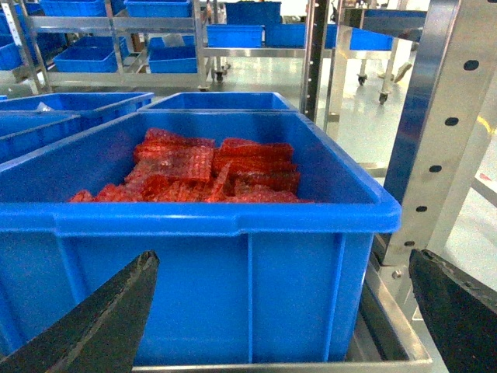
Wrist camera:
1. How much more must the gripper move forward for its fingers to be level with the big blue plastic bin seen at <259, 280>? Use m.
About 0.09 meters
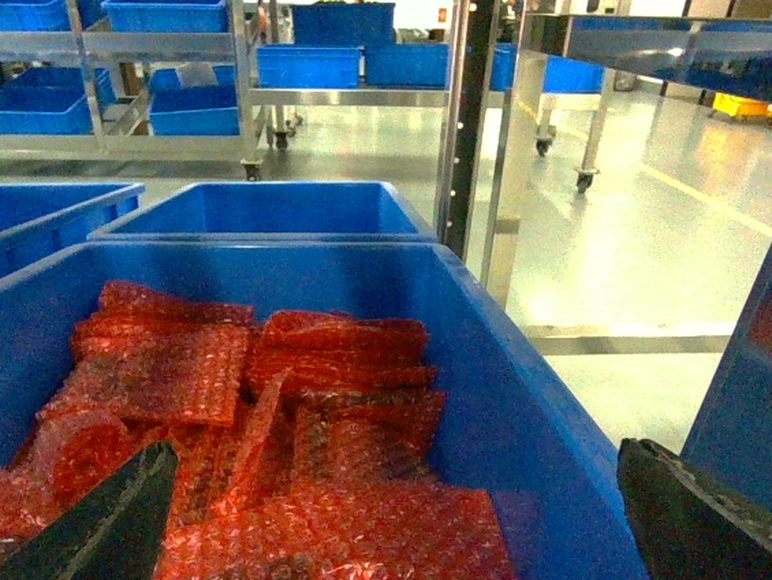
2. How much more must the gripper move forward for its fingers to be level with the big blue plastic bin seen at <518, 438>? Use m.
About 0.12 meters
